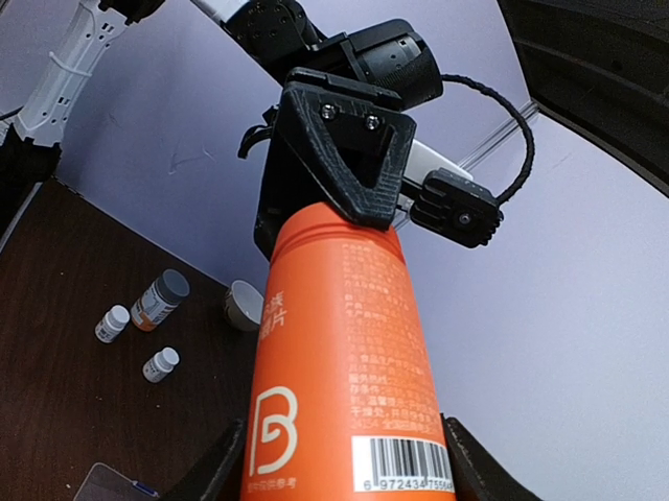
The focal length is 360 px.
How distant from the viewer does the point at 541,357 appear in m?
0.59

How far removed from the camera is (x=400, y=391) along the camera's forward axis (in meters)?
0.07

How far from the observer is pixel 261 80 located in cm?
61.8

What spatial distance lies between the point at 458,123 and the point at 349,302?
85.5 centimetres

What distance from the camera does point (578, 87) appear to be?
8.639ft

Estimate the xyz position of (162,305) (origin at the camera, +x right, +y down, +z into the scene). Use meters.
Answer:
(-0.266, 0.086, 0.483)

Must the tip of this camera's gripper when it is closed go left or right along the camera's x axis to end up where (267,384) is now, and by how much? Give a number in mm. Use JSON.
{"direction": "left", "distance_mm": 19}

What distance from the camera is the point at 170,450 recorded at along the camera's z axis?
0.39 metres

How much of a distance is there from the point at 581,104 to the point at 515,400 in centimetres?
319.2

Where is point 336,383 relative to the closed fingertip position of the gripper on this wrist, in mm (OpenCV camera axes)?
(-2, -26, -21)

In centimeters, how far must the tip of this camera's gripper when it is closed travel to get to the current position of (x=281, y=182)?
13.0

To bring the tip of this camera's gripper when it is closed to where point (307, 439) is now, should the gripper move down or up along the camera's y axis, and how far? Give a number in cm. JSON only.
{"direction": "up", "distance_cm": 1.7}

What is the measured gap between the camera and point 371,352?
7.8cm

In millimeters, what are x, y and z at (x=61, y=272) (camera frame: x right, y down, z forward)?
(-421, 38, 421)

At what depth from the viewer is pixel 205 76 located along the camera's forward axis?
57.7cm

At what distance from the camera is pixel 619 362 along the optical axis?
48.5 centimetres

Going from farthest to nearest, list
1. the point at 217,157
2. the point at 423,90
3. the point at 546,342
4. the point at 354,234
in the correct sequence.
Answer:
the point at 217,157
the point at 546,342
the point at 423,90
the point at 354,234

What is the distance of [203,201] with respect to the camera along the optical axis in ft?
2.41

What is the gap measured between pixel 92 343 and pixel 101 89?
0.45 m

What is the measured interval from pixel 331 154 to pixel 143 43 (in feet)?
1.97

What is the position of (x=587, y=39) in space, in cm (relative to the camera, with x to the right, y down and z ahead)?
(201.5, -169.4, 203.2)

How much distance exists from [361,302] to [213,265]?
2.709ft

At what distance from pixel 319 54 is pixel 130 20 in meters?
0.28

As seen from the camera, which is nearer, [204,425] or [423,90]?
[423,90]

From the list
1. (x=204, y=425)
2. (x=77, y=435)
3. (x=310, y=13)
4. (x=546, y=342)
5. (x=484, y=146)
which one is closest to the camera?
(x=77, y=435)

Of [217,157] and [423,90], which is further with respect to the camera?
[217,157]

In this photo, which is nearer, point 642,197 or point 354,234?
point 354,234
